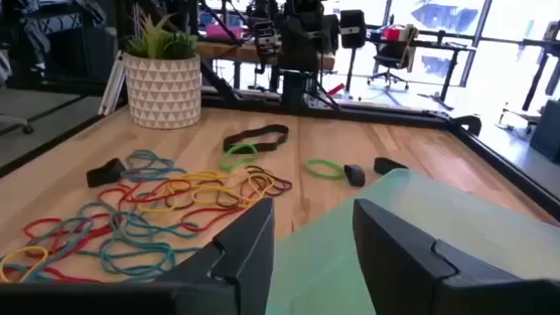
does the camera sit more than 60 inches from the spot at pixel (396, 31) yes
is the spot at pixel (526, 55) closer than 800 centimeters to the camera yes
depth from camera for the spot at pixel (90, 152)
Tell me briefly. Measured from the camera, the spot at pixel (90, 152) is 49 centimeters away.
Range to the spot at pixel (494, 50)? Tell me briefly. Looking through the camera, the spot at pixel (494, 50) is about 385 centimeters away.
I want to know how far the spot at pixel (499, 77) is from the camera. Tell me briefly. In camera coordinates, the spot at pixel (499, 77) has a depth of 394 centimeters.
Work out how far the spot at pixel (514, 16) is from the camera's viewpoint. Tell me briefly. From the lens, the spot at pixel (514, 16) is about 370 centimeters away.
